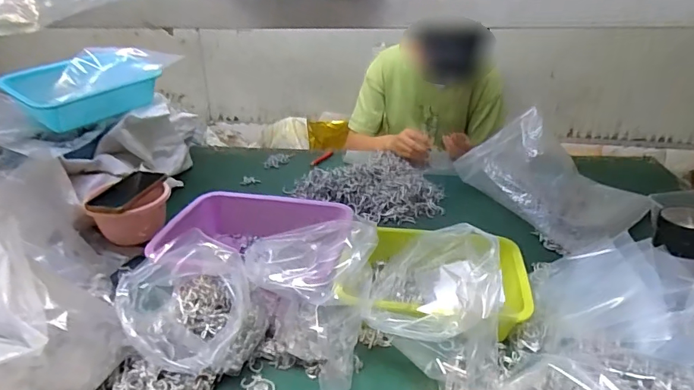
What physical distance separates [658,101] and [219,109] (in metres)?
1.93

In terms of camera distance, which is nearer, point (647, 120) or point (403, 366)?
point (403, 366)

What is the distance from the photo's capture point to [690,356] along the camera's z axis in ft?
1.74

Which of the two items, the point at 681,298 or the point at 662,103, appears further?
the point at 662,103

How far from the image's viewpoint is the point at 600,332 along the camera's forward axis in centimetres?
61.1

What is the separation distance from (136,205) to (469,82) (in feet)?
2.79

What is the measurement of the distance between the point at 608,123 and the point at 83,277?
210.0 cm

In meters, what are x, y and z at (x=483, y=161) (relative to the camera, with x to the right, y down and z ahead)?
(0.286, -0.070, 0.969)

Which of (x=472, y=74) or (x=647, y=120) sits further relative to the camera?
(x=647, y=120)

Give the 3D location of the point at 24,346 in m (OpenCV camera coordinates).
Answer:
(-0.288, 0.135, 0.415)

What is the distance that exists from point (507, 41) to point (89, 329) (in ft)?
5.77

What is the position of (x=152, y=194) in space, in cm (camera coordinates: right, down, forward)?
(-36.2, -0.2, 86.2)

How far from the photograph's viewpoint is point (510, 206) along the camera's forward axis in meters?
0.92

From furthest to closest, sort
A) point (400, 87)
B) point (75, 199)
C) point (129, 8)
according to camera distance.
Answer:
point (400, 87) → point (75, 199) → point (129, 8)

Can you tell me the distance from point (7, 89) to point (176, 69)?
125.3 centimetres

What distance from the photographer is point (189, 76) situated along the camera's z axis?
211.1 centimetres

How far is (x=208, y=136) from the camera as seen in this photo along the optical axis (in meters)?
1.93

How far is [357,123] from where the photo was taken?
54.19 inches

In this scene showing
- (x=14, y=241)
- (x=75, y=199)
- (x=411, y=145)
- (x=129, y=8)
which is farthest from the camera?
(x=411, y=145)

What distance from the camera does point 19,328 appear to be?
1.365ft

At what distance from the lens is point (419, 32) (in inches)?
46.98

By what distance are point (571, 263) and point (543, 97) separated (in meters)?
1.48

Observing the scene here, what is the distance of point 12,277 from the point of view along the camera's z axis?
42.7cm
